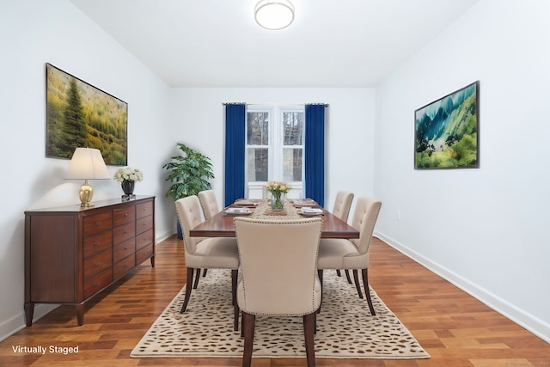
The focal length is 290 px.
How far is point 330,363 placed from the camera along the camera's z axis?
177 cm

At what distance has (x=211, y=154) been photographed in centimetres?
556

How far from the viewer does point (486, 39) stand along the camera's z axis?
2691 mm

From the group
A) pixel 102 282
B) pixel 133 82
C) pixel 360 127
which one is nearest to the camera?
pixel 102 282

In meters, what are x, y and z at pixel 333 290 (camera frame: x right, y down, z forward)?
(0.58, 1.06, 2.91)

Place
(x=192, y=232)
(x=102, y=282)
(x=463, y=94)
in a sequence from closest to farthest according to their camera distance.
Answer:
(x=192, y=232) → (x=102, y=282) → (x=463, y=94)

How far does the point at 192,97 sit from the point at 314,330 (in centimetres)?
473

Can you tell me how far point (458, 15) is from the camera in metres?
3.04

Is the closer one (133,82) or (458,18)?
(458,18)

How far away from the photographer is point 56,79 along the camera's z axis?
2.53 metres

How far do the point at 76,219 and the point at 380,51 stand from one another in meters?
3.89

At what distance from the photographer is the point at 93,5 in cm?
281

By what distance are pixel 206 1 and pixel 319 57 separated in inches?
70.6

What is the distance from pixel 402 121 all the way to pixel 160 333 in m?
4.10

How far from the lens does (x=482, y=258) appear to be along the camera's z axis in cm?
273

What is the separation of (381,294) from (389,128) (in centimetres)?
299

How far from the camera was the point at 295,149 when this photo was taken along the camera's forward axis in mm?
5691

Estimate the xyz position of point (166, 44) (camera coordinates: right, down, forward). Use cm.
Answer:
(-136, -174, 366)

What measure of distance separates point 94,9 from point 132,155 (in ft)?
5.73

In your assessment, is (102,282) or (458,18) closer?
(102,282)

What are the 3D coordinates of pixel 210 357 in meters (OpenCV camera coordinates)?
(-0.41, 1.09, 1.83)

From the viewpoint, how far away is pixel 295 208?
297cm

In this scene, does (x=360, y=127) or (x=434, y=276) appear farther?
(x=360, y=127)
